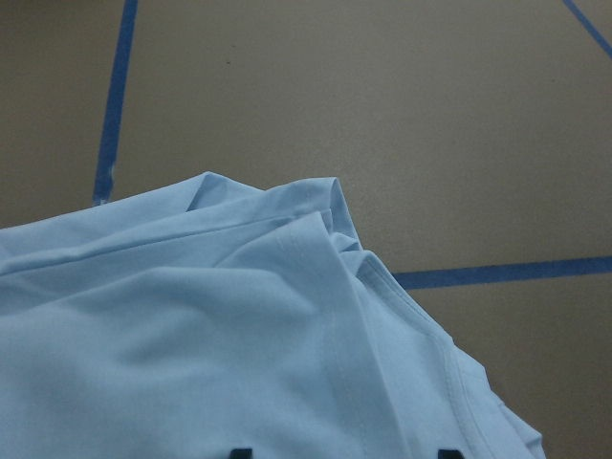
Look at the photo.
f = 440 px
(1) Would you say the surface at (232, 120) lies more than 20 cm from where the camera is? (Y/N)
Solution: Y
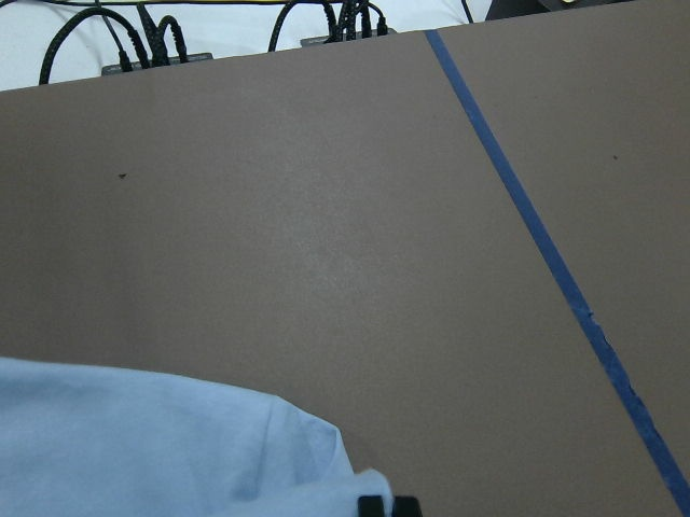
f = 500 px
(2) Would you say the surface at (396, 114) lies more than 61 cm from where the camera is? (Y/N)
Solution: N
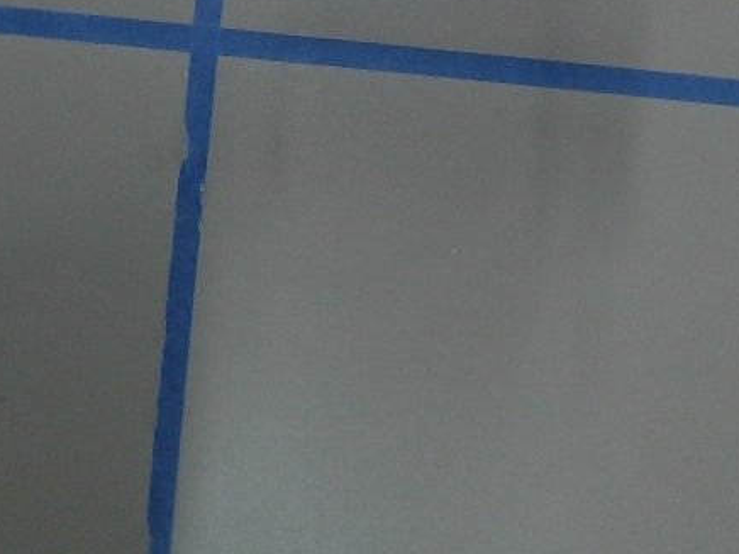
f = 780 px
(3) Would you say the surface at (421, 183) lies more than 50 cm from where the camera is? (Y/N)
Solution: N
